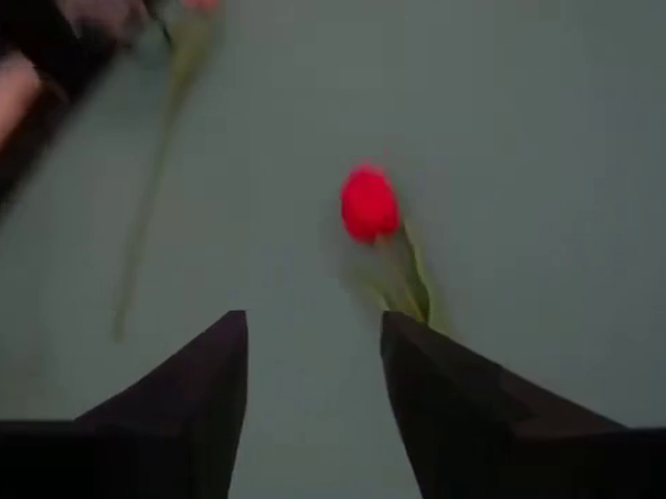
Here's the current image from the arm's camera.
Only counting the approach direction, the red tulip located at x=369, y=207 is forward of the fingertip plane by 15.3 centimeters.
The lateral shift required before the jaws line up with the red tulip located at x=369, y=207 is 4.2 centimeters to the right.
